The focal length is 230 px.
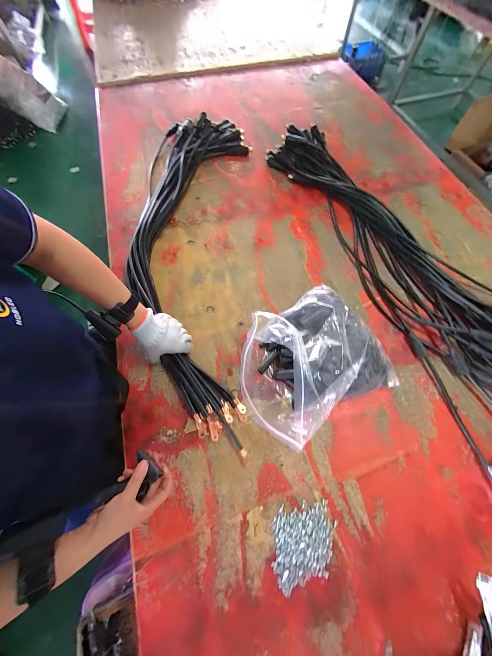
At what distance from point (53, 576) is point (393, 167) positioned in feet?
4.440

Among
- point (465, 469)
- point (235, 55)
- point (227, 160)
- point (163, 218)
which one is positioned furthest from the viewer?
point (235, 55)

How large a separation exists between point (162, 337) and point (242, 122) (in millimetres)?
1094

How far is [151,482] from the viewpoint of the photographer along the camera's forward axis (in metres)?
0.411

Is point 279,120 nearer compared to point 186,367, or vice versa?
point 186,367

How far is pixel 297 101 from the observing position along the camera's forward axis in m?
1.064

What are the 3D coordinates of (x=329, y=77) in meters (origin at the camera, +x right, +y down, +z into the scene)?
(0.407, -1.226, 1.148)

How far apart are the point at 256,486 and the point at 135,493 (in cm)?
22.6

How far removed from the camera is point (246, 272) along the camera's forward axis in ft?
2.248

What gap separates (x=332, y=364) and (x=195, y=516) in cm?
39.3

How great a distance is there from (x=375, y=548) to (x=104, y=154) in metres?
1.397

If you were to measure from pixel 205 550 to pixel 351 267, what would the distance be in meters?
0.744

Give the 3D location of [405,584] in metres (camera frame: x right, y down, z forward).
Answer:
(0.280, 0.450, 0.412)

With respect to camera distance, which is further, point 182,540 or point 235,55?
point 235,55

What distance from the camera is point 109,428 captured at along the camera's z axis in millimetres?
457

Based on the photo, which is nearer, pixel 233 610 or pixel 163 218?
pixel 233 610

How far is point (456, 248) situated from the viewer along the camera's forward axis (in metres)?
0.723

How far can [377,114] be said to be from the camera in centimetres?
99.7

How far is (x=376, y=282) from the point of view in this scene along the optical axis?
0.667m

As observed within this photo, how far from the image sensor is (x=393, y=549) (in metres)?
0.434

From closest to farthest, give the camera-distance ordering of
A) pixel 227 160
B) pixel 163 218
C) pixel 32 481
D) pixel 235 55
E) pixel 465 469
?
pixel 32 481
pixel 465 469
pixel 163 218
pixel 227 160
pixel 235 55

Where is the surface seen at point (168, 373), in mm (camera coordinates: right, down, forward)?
(-186, 109, 560)

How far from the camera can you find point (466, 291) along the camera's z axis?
0.642 metres
